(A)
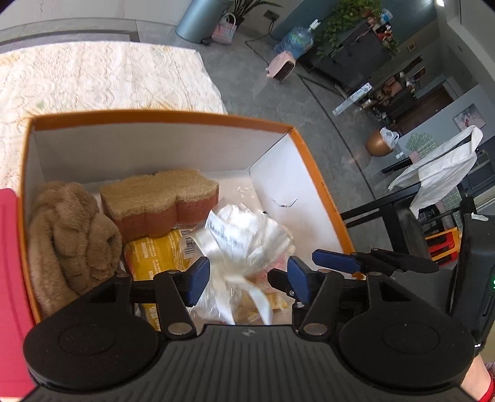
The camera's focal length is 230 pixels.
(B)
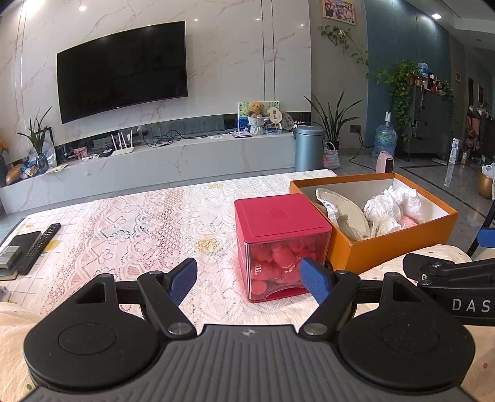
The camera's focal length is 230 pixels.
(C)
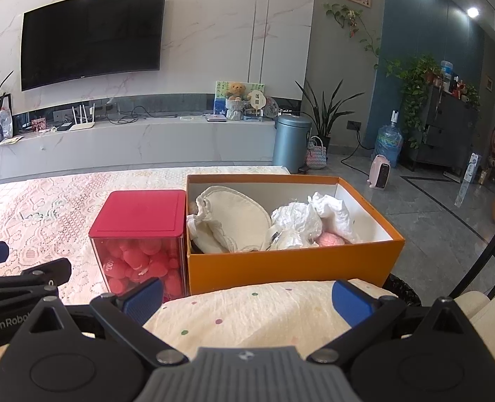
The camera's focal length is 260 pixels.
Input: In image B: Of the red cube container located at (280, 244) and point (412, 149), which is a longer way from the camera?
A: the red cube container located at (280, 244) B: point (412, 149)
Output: B
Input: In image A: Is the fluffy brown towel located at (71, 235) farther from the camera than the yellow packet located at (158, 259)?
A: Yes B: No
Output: B
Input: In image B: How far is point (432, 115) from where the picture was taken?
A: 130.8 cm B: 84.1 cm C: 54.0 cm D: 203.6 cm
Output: D
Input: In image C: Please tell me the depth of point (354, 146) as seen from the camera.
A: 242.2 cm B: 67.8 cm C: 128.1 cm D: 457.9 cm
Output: A
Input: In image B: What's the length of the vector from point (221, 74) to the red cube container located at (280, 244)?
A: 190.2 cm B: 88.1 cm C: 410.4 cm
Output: A
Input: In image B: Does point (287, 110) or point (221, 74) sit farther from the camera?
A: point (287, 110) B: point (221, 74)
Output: A
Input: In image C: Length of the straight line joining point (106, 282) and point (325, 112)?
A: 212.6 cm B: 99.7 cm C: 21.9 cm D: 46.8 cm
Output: A
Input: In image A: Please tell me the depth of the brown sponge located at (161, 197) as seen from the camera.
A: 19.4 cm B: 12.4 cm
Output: A
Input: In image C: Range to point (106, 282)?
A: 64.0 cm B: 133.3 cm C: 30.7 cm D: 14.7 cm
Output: C
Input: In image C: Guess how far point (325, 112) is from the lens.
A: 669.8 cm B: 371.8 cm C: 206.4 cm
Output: C
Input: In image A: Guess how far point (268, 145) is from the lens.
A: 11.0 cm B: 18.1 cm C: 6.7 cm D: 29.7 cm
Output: D
